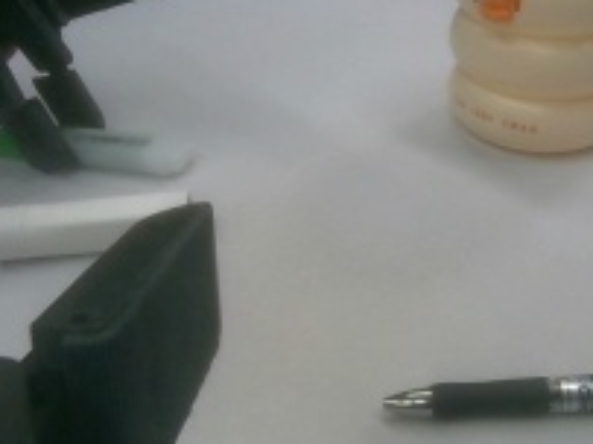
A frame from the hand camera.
At what distance from the camera does pixel <144, 74> appear? No need to be exact.
0.46 m

Is pixel <132, 328> at a shallower depth than pixel <235, 10>? True or false?
True

I want the one farther from the camera, pixel <495, 293> or pixel <86, 401>.
Pixel <495, 293>

Along the viewing direction, how far away is pixel <4, 261>? No need to be exact.
0.31 m

